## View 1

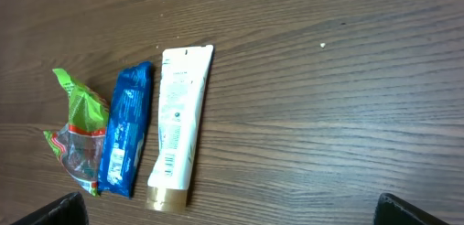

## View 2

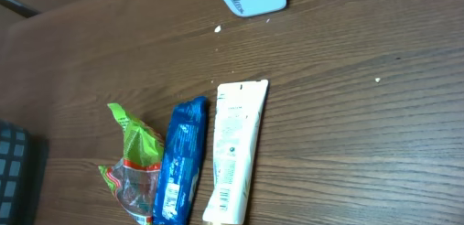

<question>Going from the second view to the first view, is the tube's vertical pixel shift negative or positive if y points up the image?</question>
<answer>positive</answer>
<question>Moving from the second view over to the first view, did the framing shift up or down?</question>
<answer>down</answer>
